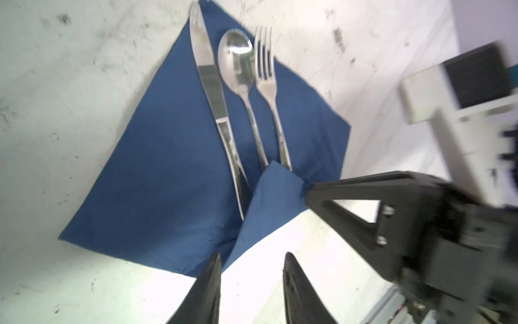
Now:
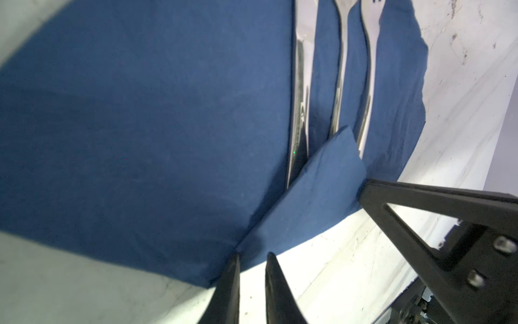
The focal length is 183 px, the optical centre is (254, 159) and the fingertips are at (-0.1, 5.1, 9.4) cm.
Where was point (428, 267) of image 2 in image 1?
[355, 241]
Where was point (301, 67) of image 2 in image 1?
[227, 135]
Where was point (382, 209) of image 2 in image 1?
[320, 206]
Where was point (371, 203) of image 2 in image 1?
[312, 203]
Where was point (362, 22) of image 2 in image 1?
[260, 94]
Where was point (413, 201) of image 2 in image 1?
[338, 194]
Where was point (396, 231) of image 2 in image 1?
[332, 221]
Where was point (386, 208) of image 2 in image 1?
[325, 203]
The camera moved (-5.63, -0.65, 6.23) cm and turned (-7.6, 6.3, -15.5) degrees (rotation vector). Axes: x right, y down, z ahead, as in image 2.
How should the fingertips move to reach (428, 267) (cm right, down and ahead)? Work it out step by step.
Match in image 1: (355, 241)
Lens distortion: small
With the camera's turn undone = (355, 241) rotated by (7.6, -6.3, 15.5) degrees = (306, 229)
Shift in x = 306 - 428 = -122 px
Pixels from centre = 306 - 254 = 52 px
Depth = (focal length * move right - pixels from centre * move ahead) / shift = (183 * (-5.63) - 52 * 6.23) / (-122) = (-1030.29 - 323.96) / (-122) = -1354.25 / (-122) = 11.1 cm
Right of the camera ~ 10.6 cm
Down from the camera ~ 6.2 cm
From the fingertips = (right, down, depth) - fingertips = (10.6, 6.2, 11.1) - (-0.1, 5.1, 9.4) = (10.7, 1.1, 1.7) cm
Between the fingers? no
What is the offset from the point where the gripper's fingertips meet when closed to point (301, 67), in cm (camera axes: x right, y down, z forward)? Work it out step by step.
Match in image 1: (227, 135)
Lens distortion: small
With the camera's turn undone = (227, 135) rotated by (7.6, -6.3, 15.5) degrees = (216, 100)
Shift in x = 216 - 301 = -85 px
Pixels from centre = 216 - 254 = -38 px
Depth = (focal length * move right - pixels from centre * move ahead) / shift = (183 * (-5.63) - (-38) * 6.23) / (-85) = (-1030.29 - (-236.74)) / (-85) = -793.55 / (-85) = 9.3 cm
Right of the camera ~ 2.4 cm
Down from the camera ~ -4.4 cm
From the fingertips = (right, down, depth) - fingertips = (2.4, -4.4, 9.3) - (-0.1, 5.1, 9.4) = (2.5, -9.5, -0.1) cm
Between the fingers? no
